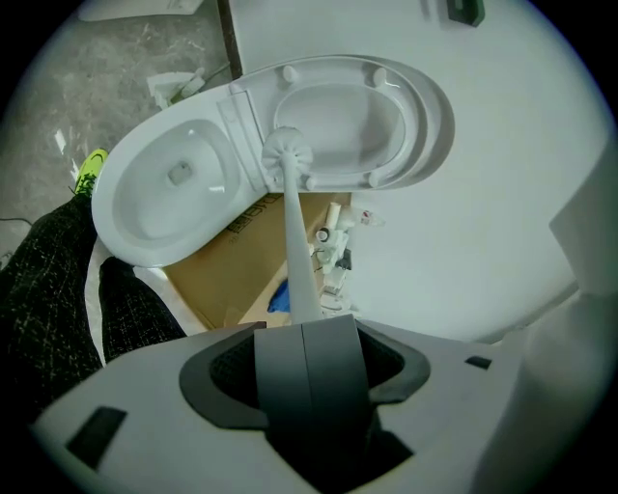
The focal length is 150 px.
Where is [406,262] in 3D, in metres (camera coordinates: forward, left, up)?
(0.781, -0.594, -0.077)

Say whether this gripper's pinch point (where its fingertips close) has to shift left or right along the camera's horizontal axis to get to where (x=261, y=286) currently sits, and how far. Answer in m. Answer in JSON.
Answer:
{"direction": "left", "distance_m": 0.117}

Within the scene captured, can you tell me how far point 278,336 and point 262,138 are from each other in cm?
52.4

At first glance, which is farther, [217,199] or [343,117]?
[217,199]

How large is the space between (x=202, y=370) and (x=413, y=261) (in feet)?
3.191

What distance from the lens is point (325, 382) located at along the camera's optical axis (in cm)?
6.3

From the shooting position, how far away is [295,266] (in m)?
0.116

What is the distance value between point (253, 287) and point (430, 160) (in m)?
0.599

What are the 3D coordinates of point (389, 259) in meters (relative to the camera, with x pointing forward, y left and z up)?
(0.819, -0.500, -0.054)

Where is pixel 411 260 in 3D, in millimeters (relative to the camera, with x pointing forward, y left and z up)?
(748, -611, -58)

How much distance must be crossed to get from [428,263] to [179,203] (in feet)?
4.062

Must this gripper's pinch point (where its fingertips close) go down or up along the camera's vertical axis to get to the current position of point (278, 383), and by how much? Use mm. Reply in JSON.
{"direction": "down", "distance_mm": 20}

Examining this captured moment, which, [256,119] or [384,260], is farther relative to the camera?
[384,260]

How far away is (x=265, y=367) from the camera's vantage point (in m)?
0.069

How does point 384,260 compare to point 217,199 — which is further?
point 384,260

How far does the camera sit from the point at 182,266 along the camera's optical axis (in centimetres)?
41.5

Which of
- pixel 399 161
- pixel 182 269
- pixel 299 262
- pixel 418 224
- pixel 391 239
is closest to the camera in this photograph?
pixel 299 262

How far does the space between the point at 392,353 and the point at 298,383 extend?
5.2cm

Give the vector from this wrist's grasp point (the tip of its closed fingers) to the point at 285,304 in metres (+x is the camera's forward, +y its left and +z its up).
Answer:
(0.304, 0.072, -0.107)

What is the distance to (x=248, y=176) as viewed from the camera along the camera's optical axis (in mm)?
448

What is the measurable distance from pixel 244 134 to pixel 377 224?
682mm

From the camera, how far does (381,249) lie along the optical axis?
79.7 centimetres

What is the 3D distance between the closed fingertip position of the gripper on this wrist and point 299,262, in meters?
0.046

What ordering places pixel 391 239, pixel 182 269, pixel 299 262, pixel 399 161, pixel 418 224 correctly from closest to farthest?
pixel 299 262, pixel 399 161, pixel 182 269, pixel 418 224, pixel 391 239

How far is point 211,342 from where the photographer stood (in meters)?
0.066

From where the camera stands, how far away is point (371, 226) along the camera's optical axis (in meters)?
0.727

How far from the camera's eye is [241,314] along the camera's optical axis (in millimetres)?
299
